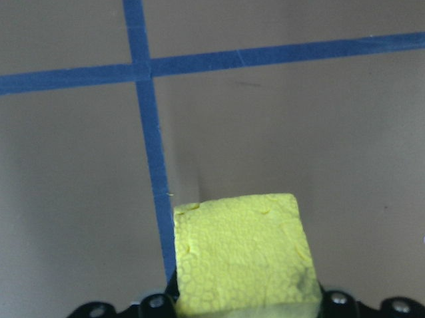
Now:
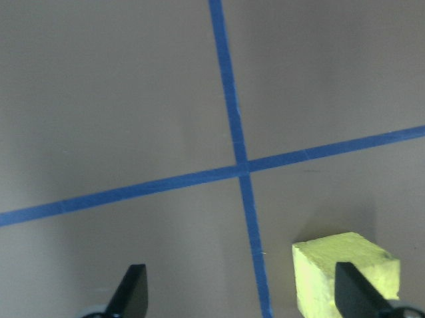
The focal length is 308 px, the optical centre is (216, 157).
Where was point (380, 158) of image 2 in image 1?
[351, 75]
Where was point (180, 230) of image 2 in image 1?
[49, 152]
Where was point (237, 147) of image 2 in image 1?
[133, 35]
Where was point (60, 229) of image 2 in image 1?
out of view
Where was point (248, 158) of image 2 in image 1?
[151, 55]
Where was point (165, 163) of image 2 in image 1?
[21, 50]
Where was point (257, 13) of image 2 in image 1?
out of view
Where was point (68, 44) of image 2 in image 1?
out of view
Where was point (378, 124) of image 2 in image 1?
[354, 22]
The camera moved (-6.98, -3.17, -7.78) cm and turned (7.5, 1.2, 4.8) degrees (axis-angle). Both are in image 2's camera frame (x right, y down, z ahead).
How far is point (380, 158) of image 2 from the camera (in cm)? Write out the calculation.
In image 1: (351, 75)
Lens distortion: small
Corrected for the turn = (351, 75) rotated by (-7.5, -1.2, -4.8) degrees = (334, 107)
Shift in y = 107 - 158 = -51 px
Pixels from centre = 107 - 157 = -50 px
Depth = (focal length · move down - pixels from centre · move ahead) / shift = (308 · (-3.17) - (-50) · (-7.78)) / (-51) = (-976.36 - 389) / (-51) = -1365.36 / (-51) = 26.8 cm
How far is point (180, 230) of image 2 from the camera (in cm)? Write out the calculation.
In image 1: (49, 152)
Lens distortion: small
Corrected for the turn = (49, 152) rotated by (-7.5, -1.2, -4.8) degrees = (41, 207)
Shift in x = 41 - 180 = -139 px
Pixels from centre = 41 - 216 = -175 px
Depth = (focal length · move right - pixels from centre · move ahead) / shift = (308 · (-6.98) - (-175) · (-7.78)) / (-139) = (-2149.84 - 1361.5) / (-139) = -3511.34 / (-139) = 25.3 cm
